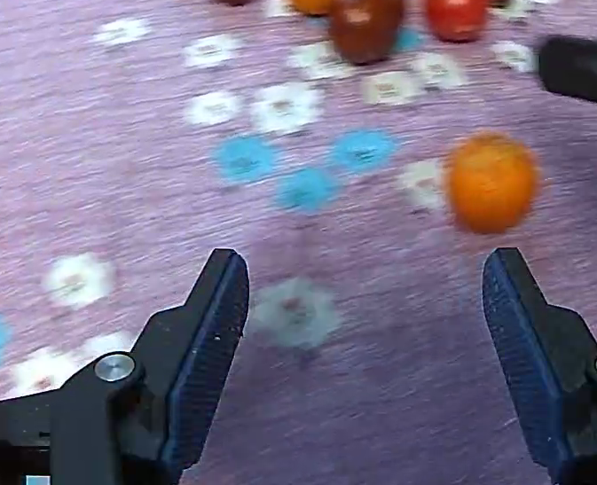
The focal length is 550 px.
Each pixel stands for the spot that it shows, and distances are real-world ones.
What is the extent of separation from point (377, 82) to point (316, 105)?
0.088 feet

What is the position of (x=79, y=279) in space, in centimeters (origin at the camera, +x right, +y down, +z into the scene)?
(-7.3, 1.5, 17.2)

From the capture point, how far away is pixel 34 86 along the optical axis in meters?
0.21

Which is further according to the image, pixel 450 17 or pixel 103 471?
pixel 450 17

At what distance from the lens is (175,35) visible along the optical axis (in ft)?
0.72

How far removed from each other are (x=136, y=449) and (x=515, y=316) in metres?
0.07

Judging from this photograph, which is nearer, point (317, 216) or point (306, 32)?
point (317, 216)

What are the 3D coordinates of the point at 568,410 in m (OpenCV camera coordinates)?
(0.039, 0.027, 0.073)

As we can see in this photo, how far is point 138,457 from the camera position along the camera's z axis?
0.243ft

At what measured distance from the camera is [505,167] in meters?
0.16

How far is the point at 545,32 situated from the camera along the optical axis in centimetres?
22.3

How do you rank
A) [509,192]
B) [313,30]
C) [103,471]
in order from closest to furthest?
[103,471] < [509,192] < [313,30]

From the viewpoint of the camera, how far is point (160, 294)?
171mm

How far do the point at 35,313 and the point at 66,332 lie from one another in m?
0.01

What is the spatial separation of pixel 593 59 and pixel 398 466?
0.13 m

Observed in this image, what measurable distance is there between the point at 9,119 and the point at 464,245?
18.2 centimetres

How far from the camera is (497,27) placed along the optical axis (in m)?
0.22

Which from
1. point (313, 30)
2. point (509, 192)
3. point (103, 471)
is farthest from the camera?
point (313, 30)

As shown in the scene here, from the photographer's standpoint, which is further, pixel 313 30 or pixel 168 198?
pixel 313 30

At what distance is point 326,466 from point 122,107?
14.7cm

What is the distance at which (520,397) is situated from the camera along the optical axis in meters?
0.09

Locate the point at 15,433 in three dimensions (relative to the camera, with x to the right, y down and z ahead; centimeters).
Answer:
(-4.6, 3.3, 7.7)

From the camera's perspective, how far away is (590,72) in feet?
0.43
